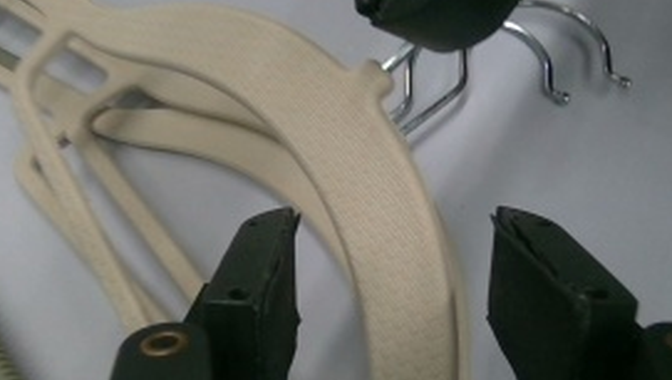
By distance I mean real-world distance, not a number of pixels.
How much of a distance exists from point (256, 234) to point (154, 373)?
0.112 ft

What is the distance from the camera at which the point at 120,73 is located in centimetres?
18.4

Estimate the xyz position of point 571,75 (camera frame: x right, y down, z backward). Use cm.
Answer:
(7.6, -3.7, -17.6)

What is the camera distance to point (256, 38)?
109 millimetres

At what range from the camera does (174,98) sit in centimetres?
17.7

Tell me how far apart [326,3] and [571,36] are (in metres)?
0.085

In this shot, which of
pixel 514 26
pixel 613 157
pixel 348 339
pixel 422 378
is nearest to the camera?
pixel 422 378

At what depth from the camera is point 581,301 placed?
0.071 m

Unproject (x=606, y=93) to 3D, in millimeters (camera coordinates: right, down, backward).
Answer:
(86, -31, -172)

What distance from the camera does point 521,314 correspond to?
0.287 ft

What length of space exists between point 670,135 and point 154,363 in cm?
16.3

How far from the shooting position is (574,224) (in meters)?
0.152

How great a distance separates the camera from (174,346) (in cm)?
6.7

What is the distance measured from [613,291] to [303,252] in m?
0.093

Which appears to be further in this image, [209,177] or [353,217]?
[209,177]

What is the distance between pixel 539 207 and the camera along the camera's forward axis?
155 mm

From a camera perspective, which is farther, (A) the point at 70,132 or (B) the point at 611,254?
(A) the point at 70,132

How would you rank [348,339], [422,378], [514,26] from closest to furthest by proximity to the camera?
[422,378] < [348,339] < [514,26]

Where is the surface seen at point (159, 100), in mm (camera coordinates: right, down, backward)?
(-58, -29, -178)

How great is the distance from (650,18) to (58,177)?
0.201 meters

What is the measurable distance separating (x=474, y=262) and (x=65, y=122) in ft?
0.445

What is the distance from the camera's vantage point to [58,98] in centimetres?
18.0

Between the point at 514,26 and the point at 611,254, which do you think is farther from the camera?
the point at 514,26
